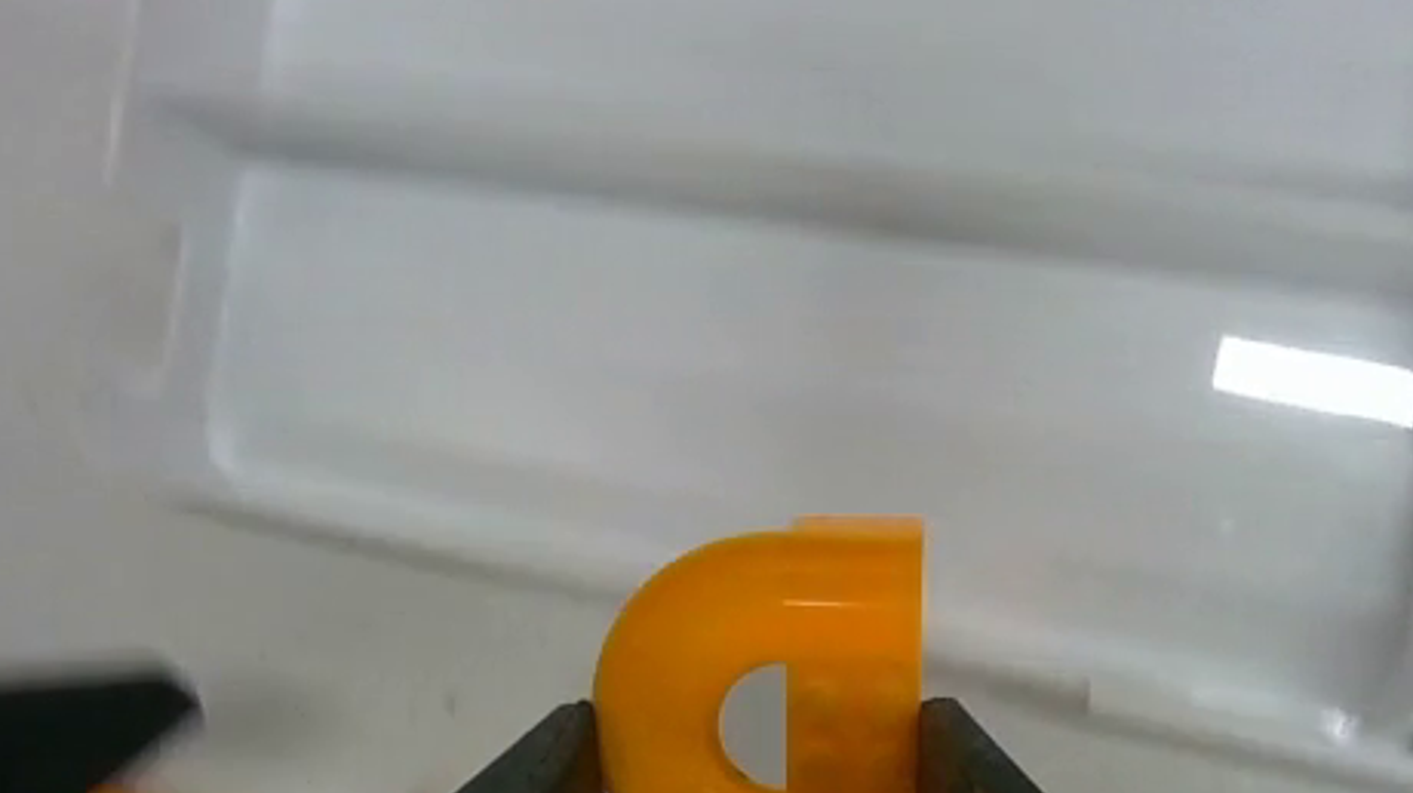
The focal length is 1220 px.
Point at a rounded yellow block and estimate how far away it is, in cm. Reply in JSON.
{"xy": [815, 600], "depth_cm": 13.9}
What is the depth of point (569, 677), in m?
0.259
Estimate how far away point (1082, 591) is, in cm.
22.8
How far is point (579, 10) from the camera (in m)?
0.254
